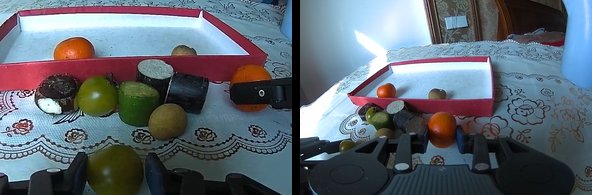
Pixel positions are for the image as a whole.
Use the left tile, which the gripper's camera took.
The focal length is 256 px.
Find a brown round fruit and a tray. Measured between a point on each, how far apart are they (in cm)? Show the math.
Brown round fruit: at (167, 121), depth ~ 18.4 cm
Tray: at (119, 71), depth ~ 23.8 cm
Offset in the image plane ~ 5.4 cm
Depth offset = 23.8 - 18.4 = 5.4 cm
Distance = sqrt(offset in the image plane**2 + depth offset**2) = sqrt(5.4**2 + 5.4**2) = 7.6 cm
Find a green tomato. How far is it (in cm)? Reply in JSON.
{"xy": [114, 173], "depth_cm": 12.9}
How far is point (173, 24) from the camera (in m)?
0.410
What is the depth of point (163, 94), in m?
0.219
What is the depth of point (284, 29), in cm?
45.7
